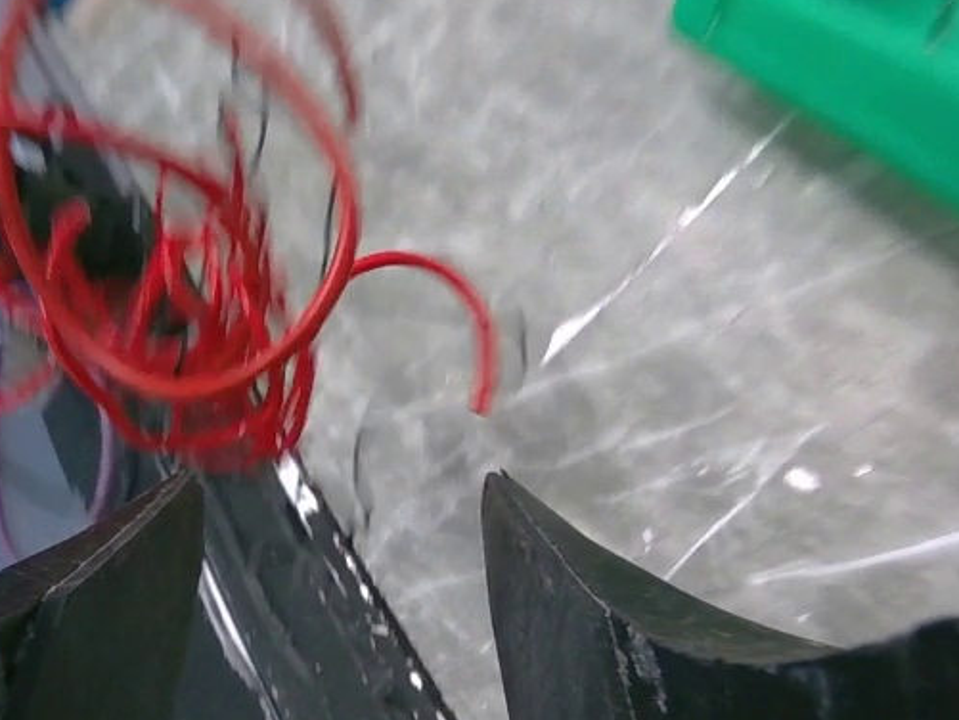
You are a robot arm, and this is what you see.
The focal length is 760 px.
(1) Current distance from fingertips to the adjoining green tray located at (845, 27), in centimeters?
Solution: 17.6
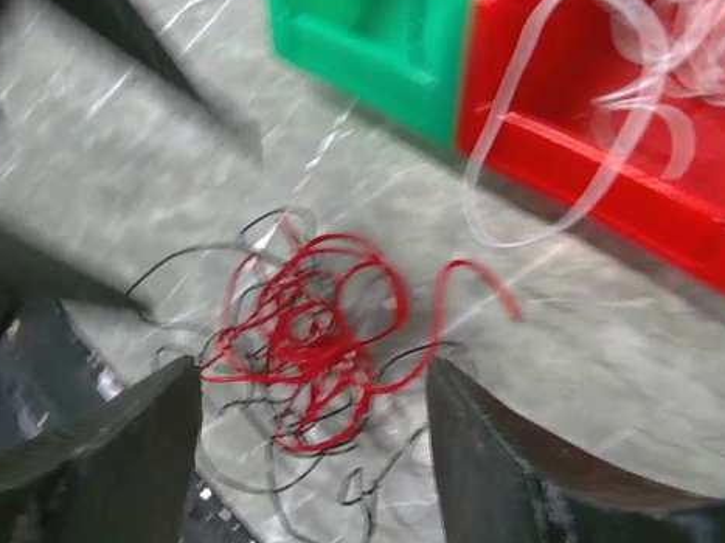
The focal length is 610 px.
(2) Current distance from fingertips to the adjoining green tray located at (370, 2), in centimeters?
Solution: 25.0
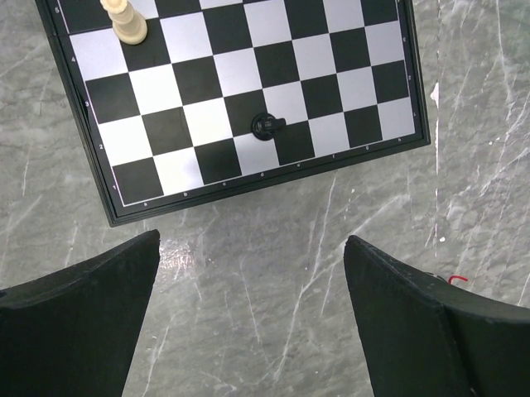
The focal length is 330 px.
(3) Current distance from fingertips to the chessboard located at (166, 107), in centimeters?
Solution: 17.5
